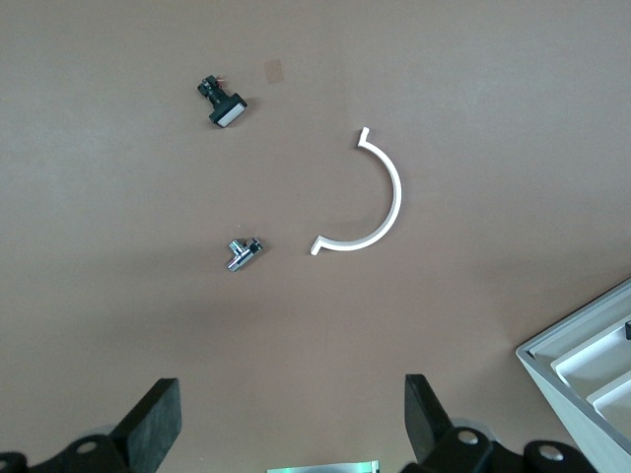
So is the spot at x=333, y=233 further from the camera than 30 cm, would you say?
Options: No | Yes

Yes

How far is the spot at x=329, y=354 from me, looking through this camera?
Options: 104 cm | 60 cm | 35 cm | 20 cm

60 cm

How far into the scene is the spot at x=394, y=377, counting from the camera?
Options: 230 cm | 446 cm | 119 cm | 61 cm

61 cm

Which of the two, the spot at x=53, y=151 or the spot at x=376, y=453, is further from the camera?
Options: the spot at x=376, y=453 | the spot at x=53, y=151

the spot at x=376, y=453

Is the spot at x=85, y=372 less than 100 cm away from where the picture was taken?
Options: No | Yes

Yes

Calculate the distance from the spot at x=329, y=354 to the spot at x=333, y=233.
Options: 13 cm | 19 cm

19 cm

How long would a straight line from the spot at x=166, y=306 to the spot at x=394, y=377 be?
Options: 22 cm | 38 cm

38 cm

I want to know how far the spot at x=166, y=306 is from the camera.
Options: 26 cm | 89 cm | 59 cm | 39 cm

59 cm

